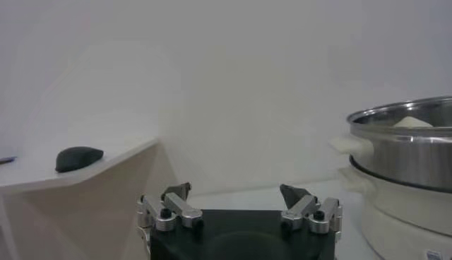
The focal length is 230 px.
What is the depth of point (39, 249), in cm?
90.8
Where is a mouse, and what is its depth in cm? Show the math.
Location: (78, 157)
Edges: (56, 163), (102, 151)
Apparent size = sqrt((102 - 56)^2 + (163 - 151)^2) = 48 px
Actual size ≈ 9.5 cm
Depth = focal length * actual size / apparent size = 230 * 9.5 / 48 = 45.5 cm
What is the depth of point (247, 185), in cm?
72.7
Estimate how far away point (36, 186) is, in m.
0.43
